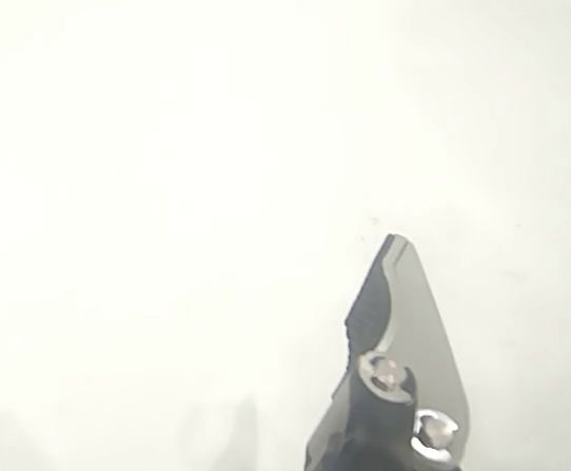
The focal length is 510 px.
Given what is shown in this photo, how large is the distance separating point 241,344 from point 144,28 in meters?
0.297

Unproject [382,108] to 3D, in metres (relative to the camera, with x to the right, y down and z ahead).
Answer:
(0.068, -0.091, 0.394)

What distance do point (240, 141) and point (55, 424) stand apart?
223 millimetres

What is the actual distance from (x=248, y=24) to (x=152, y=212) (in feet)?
0.675

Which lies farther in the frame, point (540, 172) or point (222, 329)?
point (540, 172)

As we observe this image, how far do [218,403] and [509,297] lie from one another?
170 mm

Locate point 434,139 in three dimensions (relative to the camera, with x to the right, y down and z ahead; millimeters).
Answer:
(97, -65, 381)

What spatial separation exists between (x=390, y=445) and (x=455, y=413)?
18 millimetres

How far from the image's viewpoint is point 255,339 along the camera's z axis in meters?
0.291

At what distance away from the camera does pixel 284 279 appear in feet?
1.026

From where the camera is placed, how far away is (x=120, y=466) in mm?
246

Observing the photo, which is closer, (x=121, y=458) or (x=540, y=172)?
(x=121, y=458)

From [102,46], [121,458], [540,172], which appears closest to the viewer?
[121,458]

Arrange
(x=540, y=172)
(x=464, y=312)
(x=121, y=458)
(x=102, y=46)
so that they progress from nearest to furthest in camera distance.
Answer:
(x=121, y=458) < (x=464, y=312) < (x=540, y=172) < (x=102, y=46)

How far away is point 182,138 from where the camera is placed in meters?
0.364

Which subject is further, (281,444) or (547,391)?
(547,391)

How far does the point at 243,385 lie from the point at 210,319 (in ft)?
0.134

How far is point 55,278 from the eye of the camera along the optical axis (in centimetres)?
29.5

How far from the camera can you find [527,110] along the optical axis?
15.86 inches

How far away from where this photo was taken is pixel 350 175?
35.9 centimetres

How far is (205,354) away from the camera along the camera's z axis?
28.3 cm

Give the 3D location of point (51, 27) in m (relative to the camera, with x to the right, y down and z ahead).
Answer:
(-0.210, -0.195, 0.425)

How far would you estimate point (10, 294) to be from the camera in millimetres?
285
